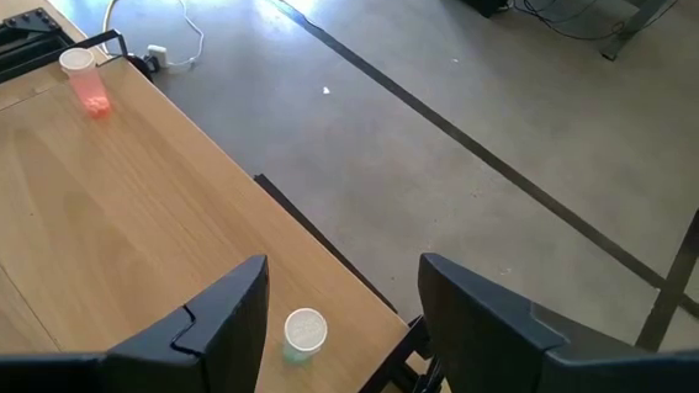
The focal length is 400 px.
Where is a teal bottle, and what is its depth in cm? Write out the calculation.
Position in the image: (303, 334)
Endpoints: (283, 334), (325, 336)
Apparent size = √((325 - 283)² + (336 - 334)²) = 42 px
Real size ≈ 2.6 cm
Distance = focal length × real size / apparent size = 400 × 2.6 / 42 = 24.8 cm
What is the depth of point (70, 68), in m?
0.329
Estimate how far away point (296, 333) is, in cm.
24.5
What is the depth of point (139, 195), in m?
0.344
